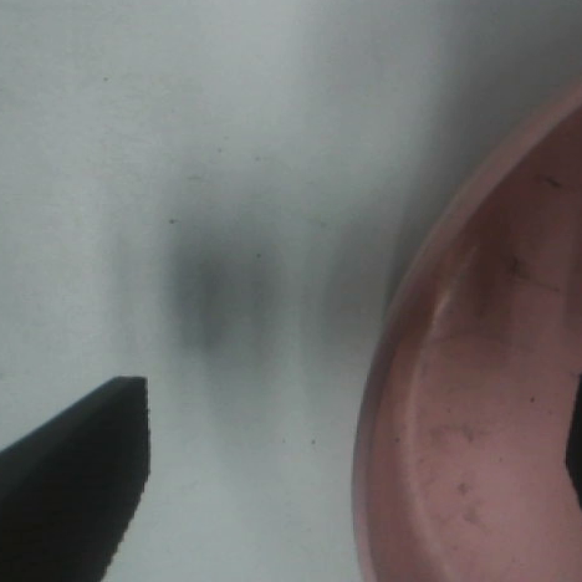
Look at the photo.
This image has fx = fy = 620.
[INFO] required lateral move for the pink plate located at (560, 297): Right
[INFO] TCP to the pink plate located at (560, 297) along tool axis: 3.8 centimetres
